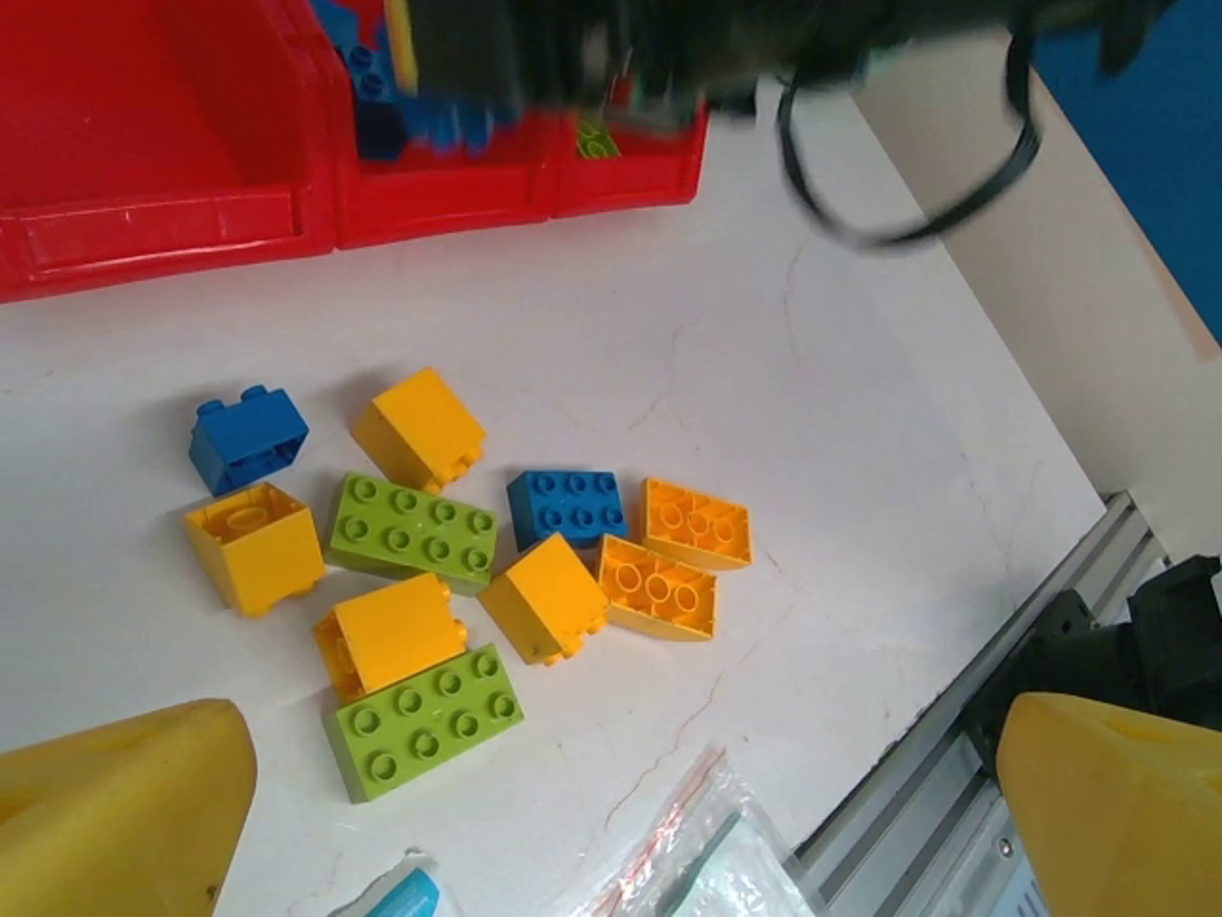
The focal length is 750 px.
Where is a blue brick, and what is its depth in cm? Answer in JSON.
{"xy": [243, 440], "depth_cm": 25.5}
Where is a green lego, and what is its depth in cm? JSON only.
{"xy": [422, 721], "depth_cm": 26.1}
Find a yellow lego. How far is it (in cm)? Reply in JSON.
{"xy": [252, 539], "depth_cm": 24.5}
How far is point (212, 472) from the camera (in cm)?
26.1
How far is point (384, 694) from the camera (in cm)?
25.5
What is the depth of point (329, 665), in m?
0.267
